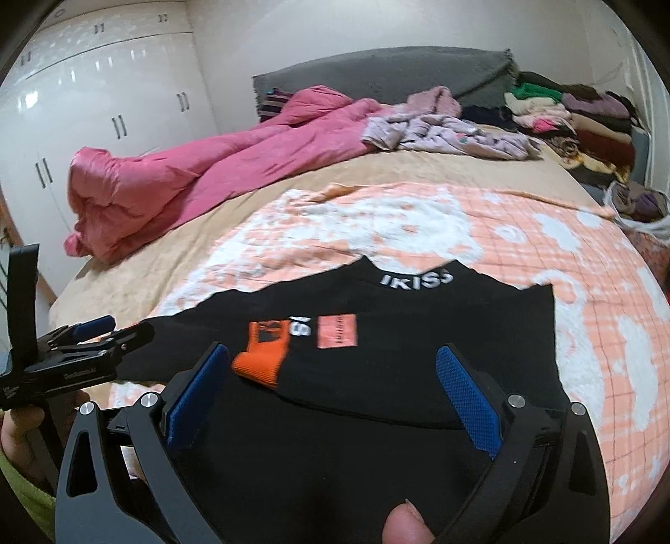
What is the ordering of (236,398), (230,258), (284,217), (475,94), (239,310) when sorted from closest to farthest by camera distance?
(236,398) → (239,310) → (230,258) → (284,217) → (475,94)

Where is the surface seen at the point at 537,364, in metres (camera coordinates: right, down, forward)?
(0.208, 0.091, 0.188)

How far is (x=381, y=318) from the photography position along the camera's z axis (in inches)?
11.22

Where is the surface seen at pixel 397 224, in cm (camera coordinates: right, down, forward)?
(11.6, -9.2, 44.7)

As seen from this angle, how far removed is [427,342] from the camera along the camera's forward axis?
0.248 m

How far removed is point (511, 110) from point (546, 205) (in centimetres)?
138.9

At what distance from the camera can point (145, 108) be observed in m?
1.476

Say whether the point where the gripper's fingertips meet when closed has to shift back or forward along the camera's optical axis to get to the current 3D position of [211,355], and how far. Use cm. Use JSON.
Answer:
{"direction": "back", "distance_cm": 3.3}

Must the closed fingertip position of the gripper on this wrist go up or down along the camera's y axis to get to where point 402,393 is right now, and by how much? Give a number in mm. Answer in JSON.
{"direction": "down", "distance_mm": 70}

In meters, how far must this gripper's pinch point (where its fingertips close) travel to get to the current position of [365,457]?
0.125

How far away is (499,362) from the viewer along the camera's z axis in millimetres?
207

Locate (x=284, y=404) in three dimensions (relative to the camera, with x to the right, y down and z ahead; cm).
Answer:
(-4.6, 12.3, 22.1)

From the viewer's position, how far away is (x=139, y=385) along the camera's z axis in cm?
26.1

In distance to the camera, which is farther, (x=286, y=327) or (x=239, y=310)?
(x=239, y=310)

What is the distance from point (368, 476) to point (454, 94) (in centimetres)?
204.8

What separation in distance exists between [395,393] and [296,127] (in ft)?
5.612

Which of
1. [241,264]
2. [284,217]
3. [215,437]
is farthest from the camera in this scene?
[284,217]

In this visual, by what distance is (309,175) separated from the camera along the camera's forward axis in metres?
0.820

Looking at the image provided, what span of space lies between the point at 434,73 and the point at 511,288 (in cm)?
187.5

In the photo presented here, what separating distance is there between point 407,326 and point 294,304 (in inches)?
5.60

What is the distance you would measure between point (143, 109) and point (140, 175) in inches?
72.31

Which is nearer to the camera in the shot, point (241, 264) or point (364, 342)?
point (364, 342)

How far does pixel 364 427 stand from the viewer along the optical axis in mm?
193

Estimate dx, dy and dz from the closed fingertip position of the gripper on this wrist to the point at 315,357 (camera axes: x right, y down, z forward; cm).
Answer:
(-2.0, 4.9, 13.0)

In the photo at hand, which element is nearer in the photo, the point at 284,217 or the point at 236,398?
the point at 236,398

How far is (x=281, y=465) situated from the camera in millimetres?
174

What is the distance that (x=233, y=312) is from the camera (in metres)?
0.325
